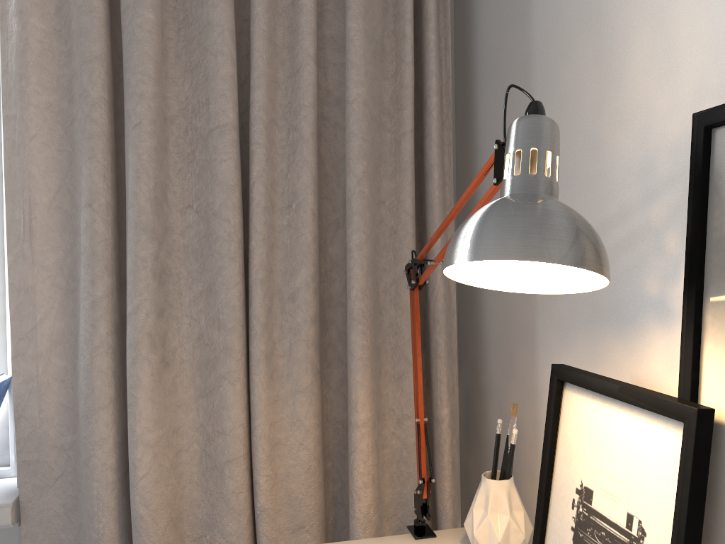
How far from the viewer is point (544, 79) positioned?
101cm

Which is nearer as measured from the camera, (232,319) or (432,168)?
(232,319)

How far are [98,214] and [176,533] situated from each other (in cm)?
59

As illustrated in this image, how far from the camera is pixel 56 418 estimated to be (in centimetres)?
114

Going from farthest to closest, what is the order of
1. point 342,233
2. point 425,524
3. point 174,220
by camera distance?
point 342,233
point 174,220
point 425,524

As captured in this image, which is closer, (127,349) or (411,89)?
(127,349)

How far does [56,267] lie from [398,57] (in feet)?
2.51

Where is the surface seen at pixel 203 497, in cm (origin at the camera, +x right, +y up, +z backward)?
(-29, -42, -116)

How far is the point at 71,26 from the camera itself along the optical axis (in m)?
1.13

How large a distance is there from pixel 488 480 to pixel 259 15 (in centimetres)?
91

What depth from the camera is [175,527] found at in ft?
3.70

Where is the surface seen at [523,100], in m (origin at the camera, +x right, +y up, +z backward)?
(0.28, 0.29, -1.08)

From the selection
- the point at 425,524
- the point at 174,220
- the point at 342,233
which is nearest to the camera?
the point at 425,524

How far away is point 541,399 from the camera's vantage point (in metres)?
1.04

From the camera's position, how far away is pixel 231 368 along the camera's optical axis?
1150 millimetres

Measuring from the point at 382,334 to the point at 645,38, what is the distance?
691 millimetres

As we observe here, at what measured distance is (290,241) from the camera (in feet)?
3.95

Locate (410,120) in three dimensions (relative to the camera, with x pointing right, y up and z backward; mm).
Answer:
(96, 294, -1237)

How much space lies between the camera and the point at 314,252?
1.20 meters

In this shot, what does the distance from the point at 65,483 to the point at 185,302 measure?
0.40 m

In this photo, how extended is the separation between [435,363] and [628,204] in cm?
53

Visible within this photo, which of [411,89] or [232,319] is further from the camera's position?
[411,89]

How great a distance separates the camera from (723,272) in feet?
1.93
